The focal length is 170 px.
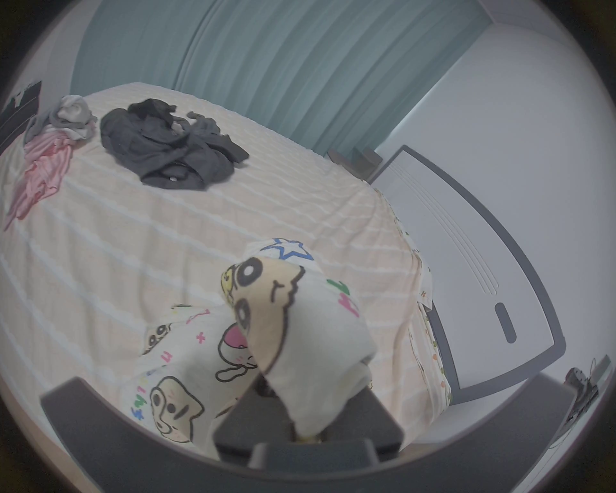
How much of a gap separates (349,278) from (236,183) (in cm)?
38.9

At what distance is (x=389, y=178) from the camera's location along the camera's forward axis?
1083 millimetres

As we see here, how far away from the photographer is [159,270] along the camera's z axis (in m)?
0.193

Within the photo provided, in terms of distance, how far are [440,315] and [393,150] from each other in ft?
4.094

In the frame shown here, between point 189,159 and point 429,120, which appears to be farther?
point 429,120

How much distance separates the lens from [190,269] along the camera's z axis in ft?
0.734

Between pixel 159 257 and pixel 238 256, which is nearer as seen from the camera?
pixel 159 257

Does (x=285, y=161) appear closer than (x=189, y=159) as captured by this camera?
No

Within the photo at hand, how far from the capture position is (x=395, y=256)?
0.482 meters

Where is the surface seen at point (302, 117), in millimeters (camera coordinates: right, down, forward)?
(-42, -1001, 1101)

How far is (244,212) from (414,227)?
843 mm

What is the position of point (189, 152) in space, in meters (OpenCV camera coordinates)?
(-0.276, -0.221, 0.307)

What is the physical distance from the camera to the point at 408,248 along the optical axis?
0.544 m

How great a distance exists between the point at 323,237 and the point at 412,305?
13.54 inches

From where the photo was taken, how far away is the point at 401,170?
1.010 meters

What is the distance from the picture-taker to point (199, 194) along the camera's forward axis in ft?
1.040

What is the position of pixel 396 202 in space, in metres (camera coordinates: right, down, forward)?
(0.563, -0.282, 0.968)

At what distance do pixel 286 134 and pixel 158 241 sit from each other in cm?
133.3

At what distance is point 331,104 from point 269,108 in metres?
0.478

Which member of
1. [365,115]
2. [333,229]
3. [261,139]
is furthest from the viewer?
[365,115]

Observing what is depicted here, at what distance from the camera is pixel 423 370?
349 mm

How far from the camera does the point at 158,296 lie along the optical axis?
0.174 meters

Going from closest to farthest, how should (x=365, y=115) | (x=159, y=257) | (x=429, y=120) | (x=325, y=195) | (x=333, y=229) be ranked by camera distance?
(x=159, y=257), (x=333, y=229), (x=325, y=195), (x=429, y=120), (x=365, y=115)
